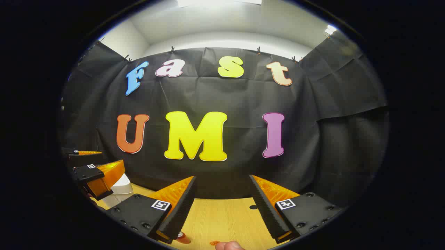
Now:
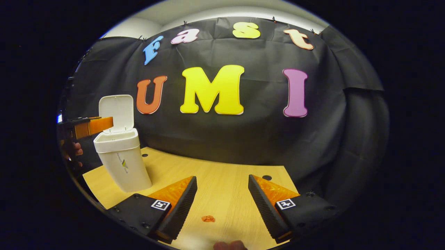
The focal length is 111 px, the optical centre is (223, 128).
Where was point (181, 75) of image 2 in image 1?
[165, 118]
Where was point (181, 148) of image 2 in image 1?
hidden
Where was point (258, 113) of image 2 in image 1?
[240, 157]
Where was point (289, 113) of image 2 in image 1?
[268, 154]
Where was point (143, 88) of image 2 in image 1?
[124, 124]
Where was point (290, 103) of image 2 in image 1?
[268, 146]
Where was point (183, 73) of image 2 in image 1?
[167, 117]
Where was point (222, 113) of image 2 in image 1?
[207, 160]
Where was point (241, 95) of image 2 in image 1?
[224, 143]
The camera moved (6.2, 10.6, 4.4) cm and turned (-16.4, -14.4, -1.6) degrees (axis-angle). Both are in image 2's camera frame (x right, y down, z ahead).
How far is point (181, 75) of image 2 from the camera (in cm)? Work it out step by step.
Same point in image 1: (165, 118)
Lens distortion: too large to triangulate
Depth ~ 56.5 cm
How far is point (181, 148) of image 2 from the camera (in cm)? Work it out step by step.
Same point in image 1: hidden, so can't triangulate
Depth ~ 67.7 cm
